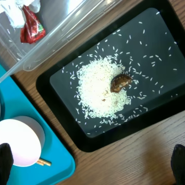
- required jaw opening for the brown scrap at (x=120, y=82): 2.5 centimeters
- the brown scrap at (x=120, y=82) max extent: 4.0 centimeters
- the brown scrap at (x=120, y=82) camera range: 30.3 centimeters
